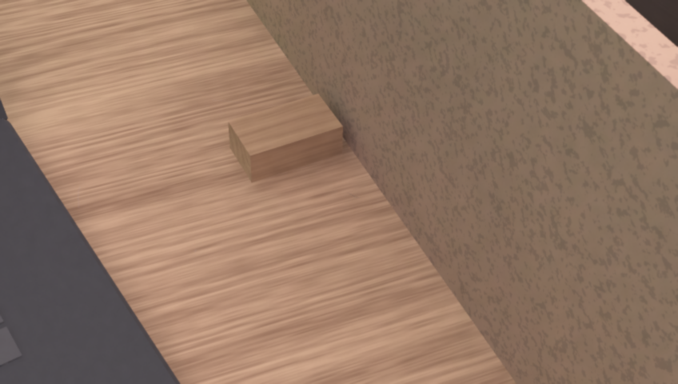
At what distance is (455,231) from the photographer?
1.392ft

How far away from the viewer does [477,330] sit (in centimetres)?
43.2

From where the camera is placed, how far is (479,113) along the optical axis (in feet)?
1.232

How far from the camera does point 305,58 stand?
1.734 ft

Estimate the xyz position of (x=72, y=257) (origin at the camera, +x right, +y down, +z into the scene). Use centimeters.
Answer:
(-10.8, 2.6, 44.0)

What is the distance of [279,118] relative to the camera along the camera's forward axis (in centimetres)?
49.6

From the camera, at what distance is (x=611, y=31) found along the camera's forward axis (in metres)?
0.291

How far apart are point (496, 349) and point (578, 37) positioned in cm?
15.6

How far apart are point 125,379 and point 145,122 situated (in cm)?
15.8

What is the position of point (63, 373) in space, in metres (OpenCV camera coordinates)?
(-0.101, 0.067, 0.399)

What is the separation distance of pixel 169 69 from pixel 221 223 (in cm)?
11.3

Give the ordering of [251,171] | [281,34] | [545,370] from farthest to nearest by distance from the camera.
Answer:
1. [281,34]
2. [251,171]
3. [545,370]

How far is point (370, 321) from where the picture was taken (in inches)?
17.09

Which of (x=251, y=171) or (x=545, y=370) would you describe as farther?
(x=251, y=171)

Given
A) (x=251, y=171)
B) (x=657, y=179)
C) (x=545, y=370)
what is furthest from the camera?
(x=251, y=171)

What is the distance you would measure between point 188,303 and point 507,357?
0.423ft

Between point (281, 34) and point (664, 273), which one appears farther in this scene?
point (281, 34)

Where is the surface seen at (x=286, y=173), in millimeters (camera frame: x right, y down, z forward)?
(-24, -9, 494)

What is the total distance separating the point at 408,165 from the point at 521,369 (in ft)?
0.317

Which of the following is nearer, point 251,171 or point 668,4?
point 668,4

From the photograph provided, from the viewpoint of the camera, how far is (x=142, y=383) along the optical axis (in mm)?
397

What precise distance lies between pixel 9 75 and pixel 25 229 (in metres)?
0.122

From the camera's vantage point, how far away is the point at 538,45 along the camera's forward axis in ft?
1.072
